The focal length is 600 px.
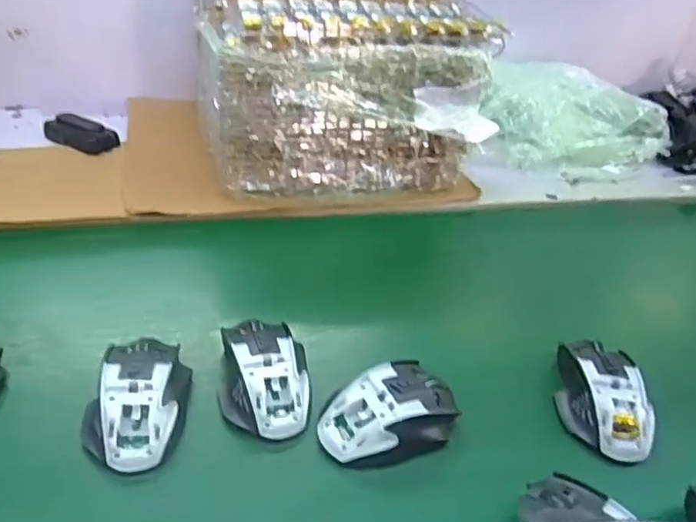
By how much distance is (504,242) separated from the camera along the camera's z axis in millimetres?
1307

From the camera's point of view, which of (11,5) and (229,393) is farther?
(11,5)

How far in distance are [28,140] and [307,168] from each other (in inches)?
15.25

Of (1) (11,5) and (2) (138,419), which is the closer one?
(2) (138,419)

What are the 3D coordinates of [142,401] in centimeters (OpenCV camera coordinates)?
(-15.5, 10.5, 44.5)

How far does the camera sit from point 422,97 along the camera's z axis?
677 millimetres

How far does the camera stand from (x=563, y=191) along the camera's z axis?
0.858 meters

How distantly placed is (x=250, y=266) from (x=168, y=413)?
73.5 centimetres

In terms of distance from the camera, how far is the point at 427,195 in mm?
765

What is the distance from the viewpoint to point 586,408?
0.519m

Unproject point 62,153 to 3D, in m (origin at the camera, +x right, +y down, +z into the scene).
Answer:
(-0.364, -0.137, 0.735)

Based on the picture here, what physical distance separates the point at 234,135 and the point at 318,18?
15.3 cm

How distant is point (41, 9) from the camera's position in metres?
0.769

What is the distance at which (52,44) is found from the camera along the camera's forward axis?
796 millimetres

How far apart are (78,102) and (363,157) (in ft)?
1.476

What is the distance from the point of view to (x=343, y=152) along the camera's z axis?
69.8cm

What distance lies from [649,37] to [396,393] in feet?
3.112

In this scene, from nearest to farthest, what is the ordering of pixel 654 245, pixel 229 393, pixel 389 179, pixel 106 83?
pixel 229 393
pixel 389 179
pixel 106 83
pixel 654 245

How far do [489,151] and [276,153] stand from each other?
13.89 inches

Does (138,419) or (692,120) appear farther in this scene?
(692,120)

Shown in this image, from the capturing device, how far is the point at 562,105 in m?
0.882

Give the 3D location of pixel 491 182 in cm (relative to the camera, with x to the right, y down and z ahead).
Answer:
(20.7, -11.5, 90.1)

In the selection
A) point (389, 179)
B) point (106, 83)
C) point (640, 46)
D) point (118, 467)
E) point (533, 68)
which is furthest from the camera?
point (640, 46)
